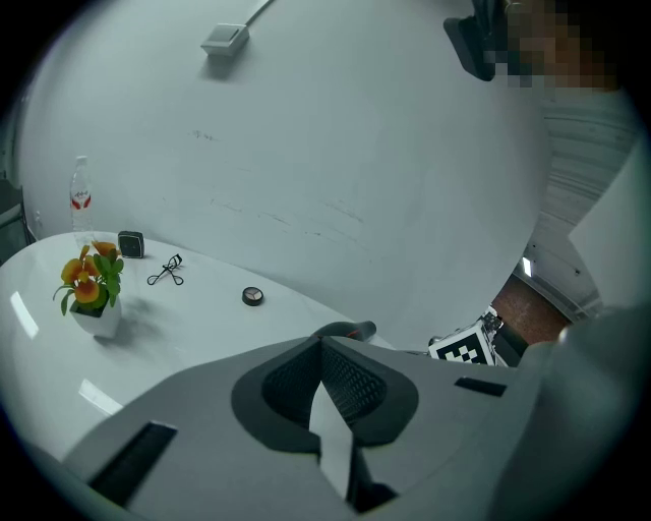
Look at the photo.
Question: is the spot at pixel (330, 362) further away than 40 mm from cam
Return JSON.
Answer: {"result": true}

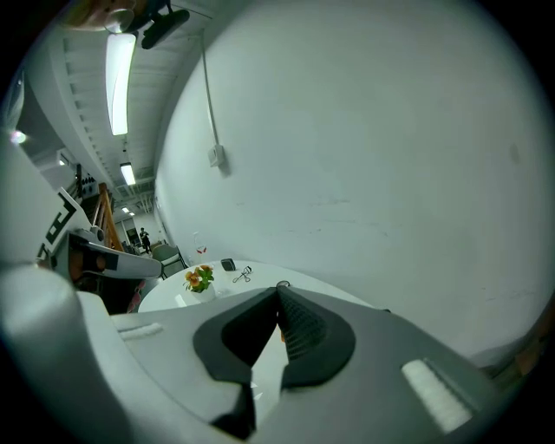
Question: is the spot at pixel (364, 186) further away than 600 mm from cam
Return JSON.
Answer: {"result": false}

